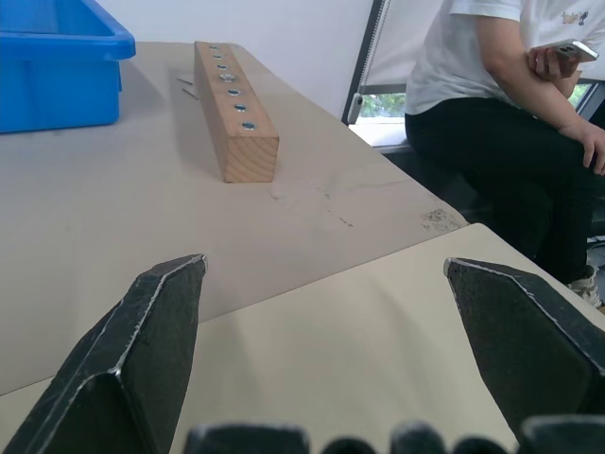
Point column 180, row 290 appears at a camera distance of 0.081 metres.
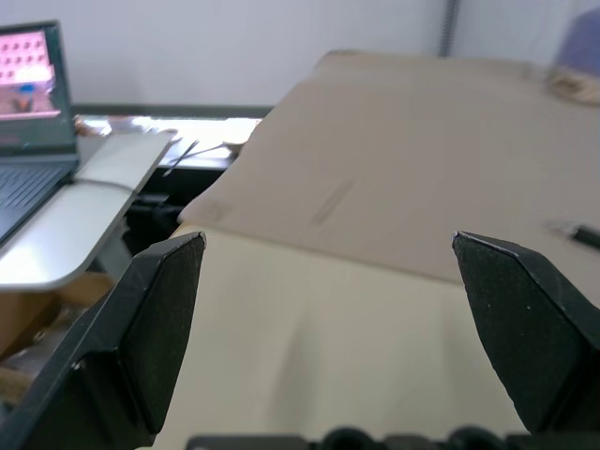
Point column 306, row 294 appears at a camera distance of 0.214 metres.
